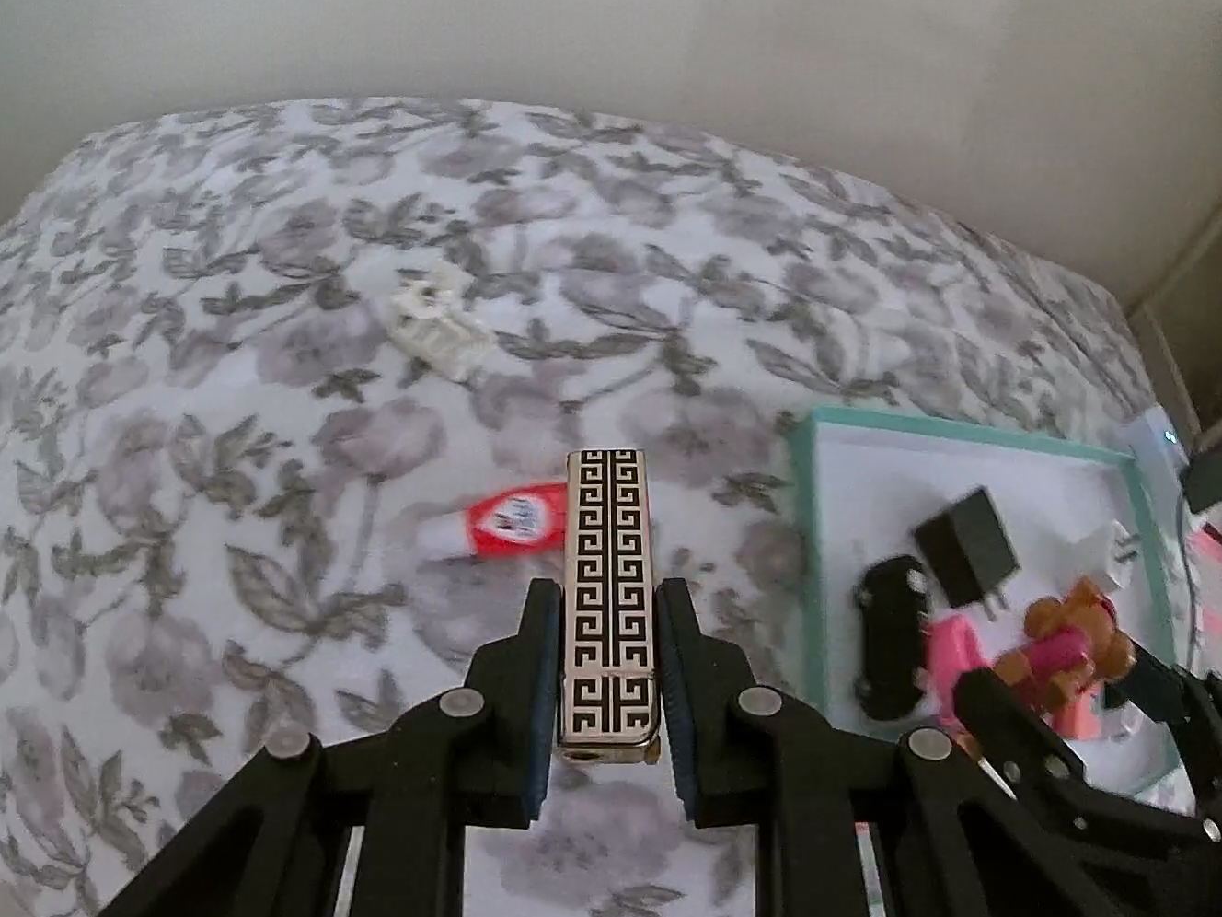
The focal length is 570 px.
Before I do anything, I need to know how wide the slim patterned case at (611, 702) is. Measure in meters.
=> 0.017 m wide.
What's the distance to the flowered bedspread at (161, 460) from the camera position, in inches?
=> 9.4 in.
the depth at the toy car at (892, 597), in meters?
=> Approximately 0.218 m.
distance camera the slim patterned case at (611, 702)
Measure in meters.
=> It's 0.093 m away.
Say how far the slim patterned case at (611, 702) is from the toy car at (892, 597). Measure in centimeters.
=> About 17.8 cm apart.
